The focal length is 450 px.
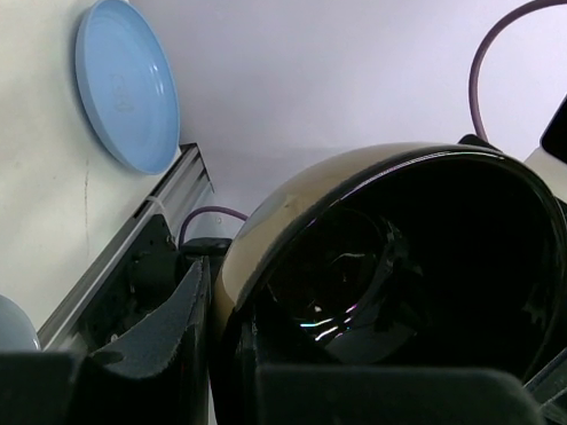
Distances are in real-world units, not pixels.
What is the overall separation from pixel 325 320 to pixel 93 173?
1.164 feet

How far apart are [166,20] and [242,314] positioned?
616mm

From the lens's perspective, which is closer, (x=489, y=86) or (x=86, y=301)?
(x=86, y=301)

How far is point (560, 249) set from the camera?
0.455 ft

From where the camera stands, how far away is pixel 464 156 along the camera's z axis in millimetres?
116

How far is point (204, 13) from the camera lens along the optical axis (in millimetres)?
610

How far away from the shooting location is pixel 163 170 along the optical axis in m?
0.536

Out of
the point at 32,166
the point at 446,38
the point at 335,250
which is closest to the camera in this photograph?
the point at 335,250

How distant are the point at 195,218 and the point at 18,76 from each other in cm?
35.3

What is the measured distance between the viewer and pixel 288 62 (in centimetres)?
63.3

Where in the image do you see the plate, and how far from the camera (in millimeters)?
(125,85), 513 millimeters

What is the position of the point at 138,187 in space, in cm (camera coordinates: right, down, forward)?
(-17.5, -3.0, 52.8)

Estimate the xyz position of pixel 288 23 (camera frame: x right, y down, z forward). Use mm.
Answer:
(5, -253, 605)

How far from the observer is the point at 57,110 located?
40.3 centimetres

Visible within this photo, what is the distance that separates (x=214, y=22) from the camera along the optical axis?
0.614m

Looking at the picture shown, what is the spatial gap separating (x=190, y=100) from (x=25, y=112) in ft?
1.104

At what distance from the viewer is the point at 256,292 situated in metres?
0.104

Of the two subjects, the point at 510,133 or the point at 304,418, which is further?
the point at 510,133
